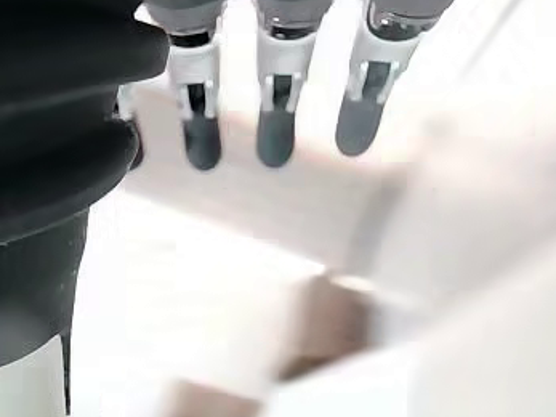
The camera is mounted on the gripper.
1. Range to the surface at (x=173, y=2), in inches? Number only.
4.0
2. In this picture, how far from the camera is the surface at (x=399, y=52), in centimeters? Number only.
14.6
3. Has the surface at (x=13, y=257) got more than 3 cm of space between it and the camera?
Yes
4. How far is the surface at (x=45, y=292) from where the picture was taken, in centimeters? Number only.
7.3
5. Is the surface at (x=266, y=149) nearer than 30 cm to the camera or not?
Yes
